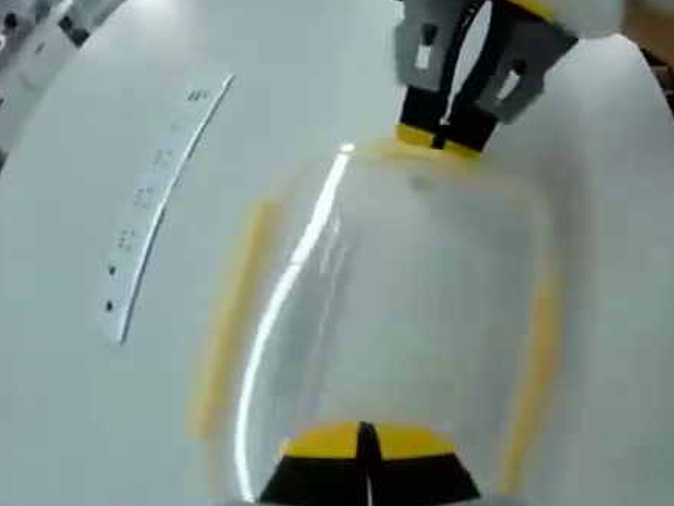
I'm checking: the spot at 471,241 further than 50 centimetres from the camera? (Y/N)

N

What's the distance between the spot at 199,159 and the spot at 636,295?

39.7 centimetres

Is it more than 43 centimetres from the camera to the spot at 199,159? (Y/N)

N

